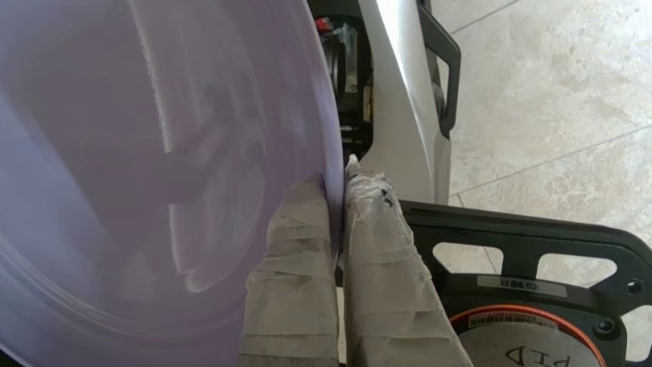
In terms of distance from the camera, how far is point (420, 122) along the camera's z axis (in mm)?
841

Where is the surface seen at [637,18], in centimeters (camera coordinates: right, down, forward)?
(52.3, -27.7, 92.0)

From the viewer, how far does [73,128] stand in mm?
198

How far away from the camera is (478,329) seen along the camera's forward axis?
24.0 cm

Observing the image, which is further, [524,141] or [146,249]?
[524,141]

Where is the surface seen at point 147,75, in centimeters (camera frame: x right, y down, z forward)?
(-6.3, -3.8, 18.4)

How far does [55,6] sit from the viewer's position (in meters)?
0.180

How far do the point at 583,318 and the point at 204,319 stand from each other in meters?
0.178

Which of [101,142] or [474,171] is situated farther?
[474,171]

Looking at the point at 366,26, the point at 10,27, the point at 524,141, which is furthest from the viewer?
the point at 524,141

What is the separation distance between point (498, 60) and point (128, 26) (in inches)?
36.97

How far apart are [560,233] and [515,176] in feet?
2.976

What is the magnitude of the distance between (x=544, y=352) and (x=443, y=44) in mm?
667

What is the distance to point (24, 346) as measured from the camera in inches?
7.49

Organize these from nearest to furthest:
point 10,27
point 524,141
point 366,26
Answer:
1. point 10,27
2. point 366,26
3. point 524,141

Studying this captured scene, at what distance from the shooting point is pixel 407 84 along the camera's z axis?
81.8cm

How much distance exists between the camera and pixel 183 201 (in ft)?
0.640

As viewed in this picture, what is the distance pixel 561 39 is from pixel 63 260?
3.176 feet

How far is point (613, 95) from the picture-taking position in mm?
988

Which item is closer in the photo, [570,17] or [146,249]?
[146,249]

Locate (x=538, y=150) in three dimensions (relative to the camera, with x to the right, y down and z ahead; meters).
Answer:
(0.428, -0.064, 1.076)

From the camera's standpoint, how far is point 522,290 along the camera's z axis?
25.6 centimetres

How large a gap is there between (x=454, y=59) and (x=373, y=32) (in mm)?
149
